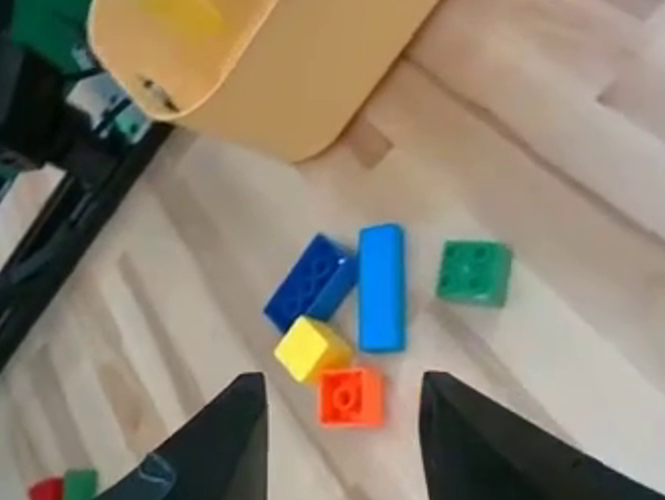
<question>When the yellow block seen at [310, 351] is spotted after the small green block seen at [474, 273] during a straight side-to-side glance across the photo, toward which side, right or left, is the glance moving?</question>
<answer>left</answer>
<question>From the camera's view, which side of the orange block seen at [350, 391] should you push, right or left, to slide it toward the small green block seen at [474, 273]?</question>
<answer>left</answer>
